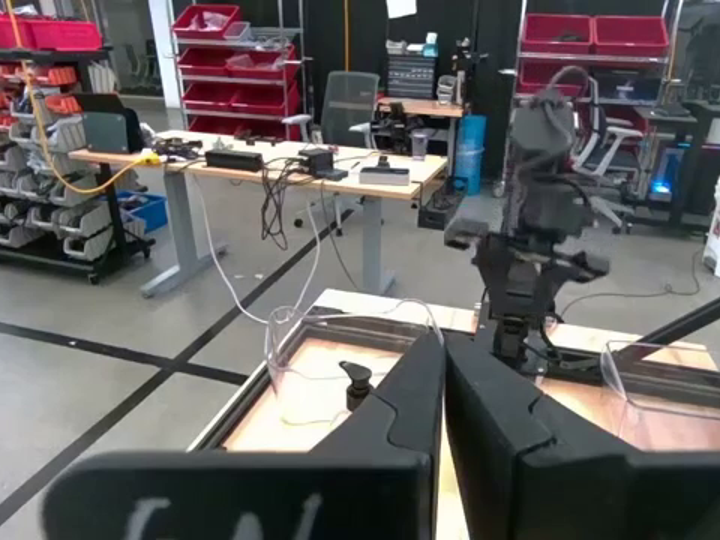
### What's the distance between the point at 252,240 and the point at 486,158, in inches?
Approximately 93.7 in.

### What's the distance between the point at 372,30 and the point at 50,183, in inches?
Approximately 124.7 in.

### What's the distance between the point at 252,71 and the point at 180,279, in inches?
Approximately 105.2 in.

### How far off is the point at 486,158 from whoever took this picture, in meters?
Approximately 4.556 m.

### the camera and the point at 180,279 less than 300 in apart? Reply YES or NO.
YES.

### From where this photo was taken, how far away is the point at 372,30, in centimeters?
Approximately 461.3 cm.

